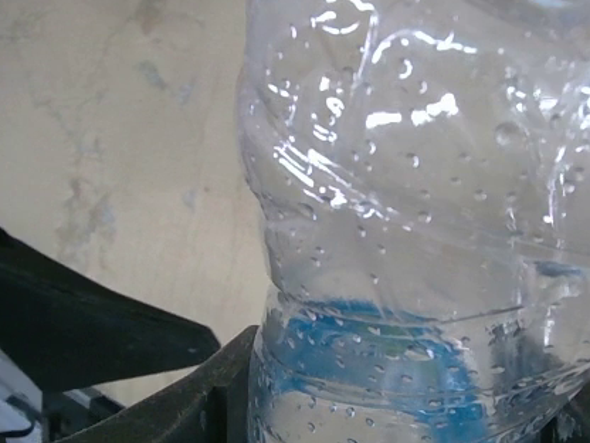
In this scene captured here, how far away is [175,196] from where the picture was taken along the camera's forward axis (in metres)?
0.444

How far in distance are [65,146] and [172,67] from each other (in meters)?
0.160

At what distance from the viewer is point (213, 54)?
0.407 meters

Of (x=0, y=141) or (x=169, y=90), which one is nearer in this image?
(x=169, y=90)

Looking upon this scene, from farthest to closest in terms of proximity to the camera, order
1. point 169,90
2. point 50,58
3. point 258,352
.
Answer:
point 50,58 → point 169,90 → point 258,352

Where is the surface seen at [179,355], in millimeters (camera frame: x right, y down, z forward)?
(-41, 49, 229)

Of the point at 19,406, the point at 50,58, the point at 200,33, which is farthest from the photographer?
the point at 19,406

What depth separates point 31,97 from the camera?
1.931 ft

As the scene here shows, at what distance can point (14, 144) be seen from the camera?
2.036 feet

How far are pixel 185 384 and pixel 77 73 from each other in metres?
0.470

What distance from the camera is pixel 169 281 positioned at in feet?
1.497

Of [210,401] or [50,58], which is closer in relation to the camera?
[210,401]

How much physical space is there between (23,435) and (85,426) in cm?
14.0

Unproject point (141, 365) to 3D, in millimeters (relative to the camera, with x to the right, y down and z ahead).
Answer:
(-56, 54, 234)

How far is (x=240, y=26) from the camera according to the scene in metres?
0.387

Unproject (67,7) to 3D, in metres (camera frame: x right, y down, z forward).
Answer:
(-0.178, -0.168, 0.534)

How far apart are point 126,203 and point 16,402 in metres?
0.291

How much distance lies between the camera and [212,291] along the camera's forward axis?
1.380 feet

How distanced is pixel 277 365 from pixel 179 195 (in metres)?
0.338

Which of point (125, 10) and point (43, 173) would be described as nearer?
point (125, 10)

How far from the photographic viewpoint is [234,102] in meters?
0.393

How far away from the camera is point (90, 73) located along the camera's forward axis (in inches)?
20.26

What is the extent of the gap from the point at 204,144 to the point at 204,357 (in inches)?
8.44
